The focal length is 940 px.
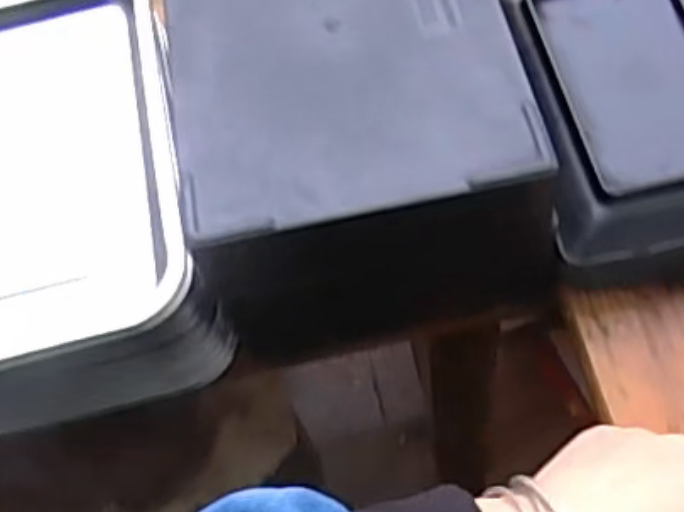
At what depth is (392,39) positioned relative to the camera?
59.2 centimetres

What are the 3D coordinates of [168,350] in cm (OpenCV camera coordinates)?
(-11.6, 6.3, 63.1)

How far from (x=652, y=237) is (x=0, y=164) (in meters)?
0.468

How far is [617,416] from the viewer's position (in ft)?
1.968

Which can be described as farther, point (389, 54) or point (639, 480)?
point (389, 54)

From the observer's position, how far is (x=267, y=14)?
23.91 inches

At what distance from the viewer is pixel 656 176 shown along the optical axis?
0.602m

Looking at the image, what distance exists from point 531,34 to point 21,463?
811 millimetres

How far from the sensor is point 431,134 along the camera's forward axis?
55.0 centimetres

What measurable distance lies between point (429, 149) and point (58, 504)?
29.52 inches

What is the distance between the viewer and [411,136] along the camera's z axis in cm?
55.3

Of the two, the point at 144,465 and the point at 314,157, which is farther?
the point at 144,465

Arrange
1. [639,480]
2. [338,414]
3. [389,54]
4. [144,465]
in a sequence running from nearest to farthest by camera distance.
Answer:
[639,480] < [389,54] < [144,465] < [338,414]

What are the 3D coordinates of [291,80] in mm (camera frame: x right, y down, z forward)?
(-32, -110, 581)

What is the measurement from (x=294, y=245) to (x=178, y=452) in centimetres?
56.9

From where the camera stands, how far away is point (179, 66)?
591 millimetres

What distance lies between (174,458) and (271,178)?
0.644m

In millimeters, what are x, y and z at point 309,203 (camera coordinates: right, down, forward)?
(-18, -30, 536)

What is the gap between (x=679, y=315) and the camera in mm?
628

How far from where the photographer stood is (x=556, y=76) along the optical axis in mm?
642

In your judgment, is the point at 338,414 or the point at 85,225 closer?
the point at 85,225

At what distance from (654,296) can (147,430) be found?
2.282 feet

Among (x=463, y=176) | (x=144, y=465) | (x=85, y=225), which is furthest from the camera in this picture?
(x=144, y=465)
